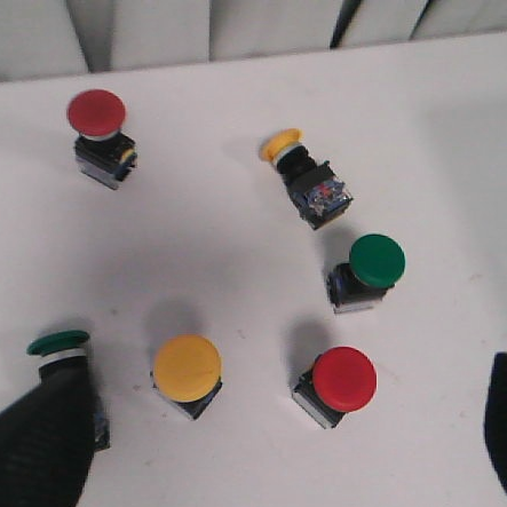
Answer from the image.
Does the width of the red button at (345,377) exceed 0.8 inches? (yes/no) Answer: yes
For the green-capped button at (378,256) to reach the location of the red button at (345,377), what distances along the camera's left/right, up/down and forward/back are needed? Give it in inches. No need to be exact. Answer: 1 inch to the left, 3 inches down, 1 inch back
In the robot's view, is the green-capped button at (378,256) wider than 0.8 inches? (yes/no) Answer: yes
